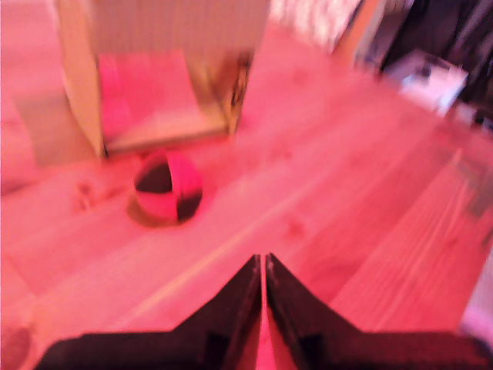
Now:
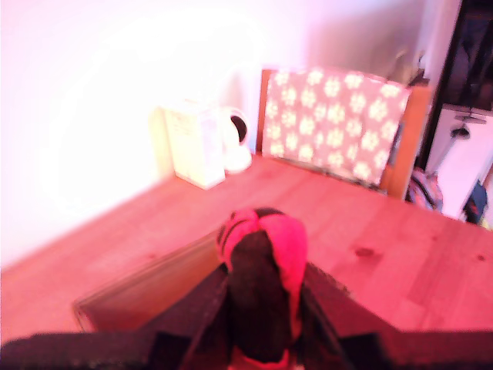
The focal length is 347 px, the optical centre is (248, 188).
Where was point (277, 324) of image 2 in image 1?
moved
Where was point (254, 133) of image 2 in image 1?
out of view
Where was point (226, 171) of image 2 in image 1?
out of view
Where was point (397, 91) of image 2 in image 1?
out of view
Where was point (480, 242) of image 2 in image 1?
[399, 89]
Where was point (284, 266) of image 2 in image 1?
moved
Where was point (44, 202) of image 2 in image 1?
out of view
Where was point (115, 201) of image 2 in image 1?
out of view
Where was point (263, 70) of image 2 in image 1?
out of view
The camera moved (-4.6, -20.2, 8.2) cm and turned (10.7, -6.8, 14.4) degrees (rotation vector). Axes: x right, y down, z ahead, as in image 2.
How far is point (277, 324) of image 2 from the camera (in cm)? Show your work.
Match in image 1: it moved, so can't triangulate
Depth ~ 9.2 cm
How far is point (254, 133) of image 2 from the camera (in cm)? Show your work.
Match in image 1: out of view, so can't triangulate
Depth ~ 79.2 cm
